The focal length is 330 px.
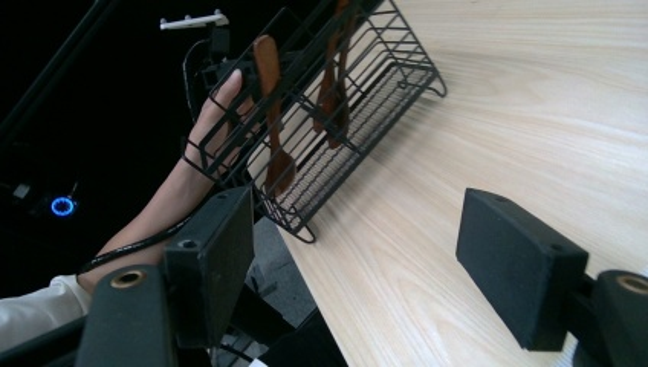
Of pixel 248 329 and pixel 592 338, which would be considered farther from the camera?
pixel 248 329

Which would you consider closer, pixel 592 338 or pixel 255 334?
pixel 592 338

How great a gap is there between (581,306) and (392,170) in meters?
0.255

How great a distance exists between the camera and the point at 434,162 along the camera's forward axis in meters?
0.283

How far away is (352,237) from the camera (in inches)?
11.84

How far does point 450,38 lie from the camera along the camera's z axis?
1.204 ft

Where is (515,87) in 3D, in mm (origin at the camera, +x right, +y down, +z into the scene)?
(156, -77, 267)

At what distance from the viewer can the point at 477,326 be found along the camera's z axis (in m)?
0.191

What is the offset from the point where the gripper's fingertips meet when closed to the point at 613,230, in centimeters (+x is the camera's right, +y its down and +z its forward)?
(14.3, 1.8, 6.0)

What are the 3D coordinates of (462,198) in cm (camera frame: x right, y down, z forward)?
(10.3, 1.1, 24.6)

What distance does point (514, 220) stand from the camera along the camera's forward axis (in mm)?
76

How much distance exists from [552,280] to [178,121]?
1155 mm

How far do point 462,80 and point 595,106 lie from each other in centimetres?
12.1

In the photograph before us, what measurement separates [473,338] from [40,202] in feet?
4.088

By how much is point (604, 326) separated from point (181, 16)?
3.661 feet

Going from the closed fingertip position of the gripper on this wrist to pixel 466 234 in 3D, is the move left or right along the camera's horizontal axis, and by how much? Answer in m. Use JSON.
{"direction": "right", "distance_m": 0.033}

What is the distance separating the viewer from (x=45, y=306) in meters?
0.381

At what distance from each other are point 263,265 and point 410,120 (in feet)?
4.233

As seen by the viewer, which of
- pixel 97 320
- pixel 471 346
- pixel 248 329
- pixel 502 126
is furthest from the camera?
pixel 248 329

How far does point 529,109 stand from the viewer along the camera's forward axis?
24.7 centimetres

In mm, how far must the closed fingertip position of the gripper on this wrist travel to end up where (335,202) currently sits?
234

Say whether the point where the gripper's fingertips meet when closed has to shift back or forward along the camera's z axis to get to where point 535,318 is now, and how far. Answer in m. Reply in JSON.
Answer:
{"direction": "back", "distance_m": 0.044}

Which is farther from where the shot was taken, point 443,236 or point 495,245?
point 443,236

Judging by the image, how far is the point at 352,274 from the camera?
0.909ft

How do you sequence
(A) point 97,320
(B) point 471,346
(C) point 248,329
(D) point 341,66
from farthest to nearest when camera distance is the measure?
1. (C) point 248,329
2. (D) point 341,66
3. (B) point 471,346
4. (A) point 97,320

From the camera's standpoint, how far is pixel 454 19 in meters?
0.384

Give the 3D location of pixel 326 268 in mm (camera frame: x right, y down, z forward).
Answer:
(3, 77, 301)
